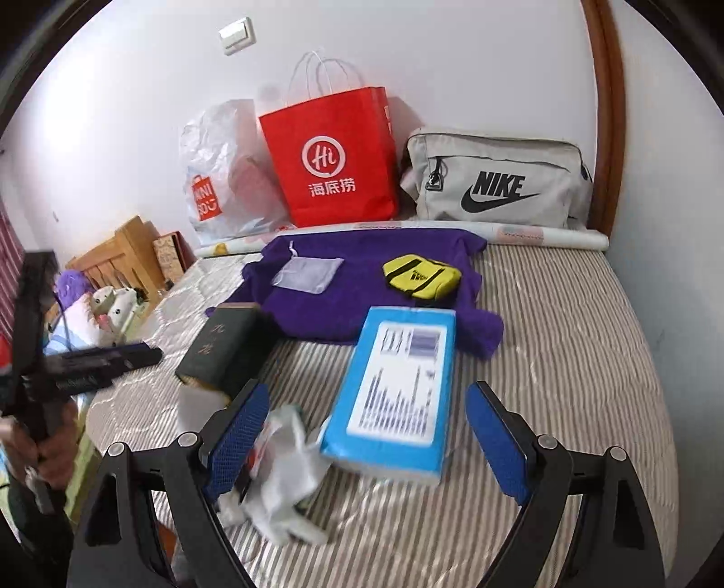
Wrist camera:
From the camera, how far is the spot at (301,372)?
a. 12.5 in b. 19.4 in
a

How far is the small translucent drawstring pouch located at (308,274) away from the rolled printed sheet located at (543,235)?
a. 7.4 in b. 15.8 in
b

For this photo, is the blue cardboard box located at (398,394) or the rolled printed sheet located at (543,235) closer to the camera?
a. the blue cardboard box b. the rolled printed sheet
a

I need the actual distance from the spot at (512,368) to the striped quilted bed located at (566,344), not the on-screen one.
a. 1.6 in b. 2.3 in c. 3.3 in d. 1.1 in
c

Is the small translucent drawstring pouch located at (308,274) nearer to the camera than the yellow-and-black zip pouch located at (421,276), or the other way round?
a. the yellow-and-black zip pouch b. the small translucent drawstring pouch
a

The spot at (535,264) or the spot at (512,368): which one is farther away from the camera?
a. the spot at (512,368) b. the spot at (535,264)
b

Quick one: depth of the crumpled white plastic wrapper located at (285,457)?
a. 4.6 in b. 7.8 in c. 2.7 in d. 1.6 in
b

